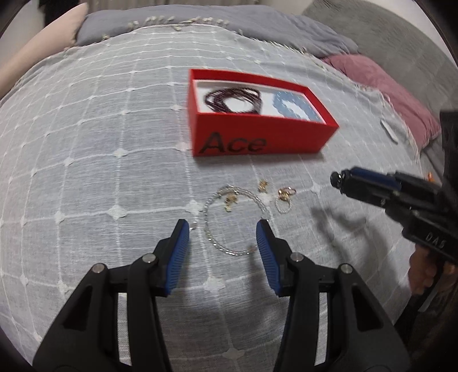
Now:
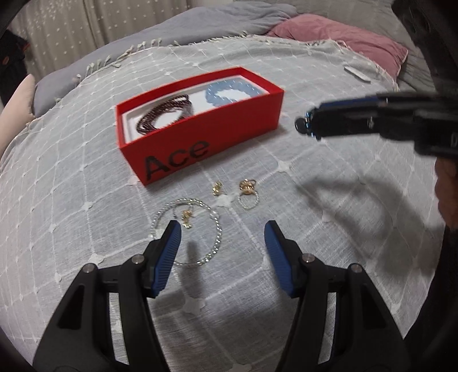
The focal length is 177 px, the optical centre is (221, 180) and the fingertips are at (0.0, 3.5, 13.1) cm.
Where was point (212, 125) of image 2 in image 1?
[279, 131]
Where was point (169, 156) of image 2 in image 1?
[232, 140]
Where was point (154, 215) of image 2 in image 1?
[197, 187]
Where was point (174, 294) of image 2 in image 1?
[199, 269]
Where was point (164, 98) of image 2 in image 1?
[237, 84]
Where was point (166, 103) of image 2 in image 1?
[237, 89]
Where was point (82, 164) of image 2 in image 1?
[124, 109]
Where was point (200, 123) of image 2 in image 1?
[269, 124]
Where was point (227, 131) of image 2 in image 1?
[285, 140]
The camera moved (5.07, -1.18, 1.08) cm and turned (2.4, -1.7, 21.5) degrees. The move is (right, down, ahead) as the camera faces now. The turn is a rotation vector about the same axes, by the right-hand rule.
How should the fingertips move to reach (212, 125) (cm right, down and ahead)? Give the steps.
Match in image 1: (279, 131)
Lens distortion: small
Without the rotation = (279, 131) rotated by (-2.4, 1.7, -21.5) degrees = (263, 120)
Shift in x = 263 - 212 = 51 px
Pixels from centre = 263 - 221 = 42 px
Depth = (focal length * move right - pixels from centre * move ahead) / shift = (177 * 5.07 - 42 * 1.08) / 51 = (897.39 - 45.36) / 51 = 852.03 / 51 = 16.7 cm
Right of the camera ≈ -0.9 cm
Down from the camera ≈ -5.4 cm
From the fingertips = (right, down, depth) - fingertips = (-0.9, -5.4, 16.7) - (0.0, 3.5, 13.1) = (-0.9, -8.9, 3.6) cm
Between the fingers? no
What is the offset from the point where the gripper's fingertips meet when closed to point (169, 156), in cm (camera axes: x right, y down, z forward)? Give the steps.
Match in image 1: (232, 140)
Lens distortion: small
Without the rotation = (232, 140) rotated by (-2.4, 1.7, -21.5) degrees = (223, 145)
Shift in x = 223 - 169 = 54 px
Pixels from centre = 223 - 221 = 2 px
Depth = (focal length * move right - pixels from centre * move ahead) / shift = (177 * 5.07 - 2 * 1.08) / 54 = (897.39 - 2.16) / 54 = 895.23 / 54 = 16.6 cm
Right of the camera ≈ -5.1 cm
Down from the camera ≈ -2.3 cm
From the fingertips = (right, down, depth) - fingertips = (-5.1, -2.3, 16.6) - (0.0, 3.5, 13.1) = (-5.1, -5.8, 3.5) cm
Between the fingers? no
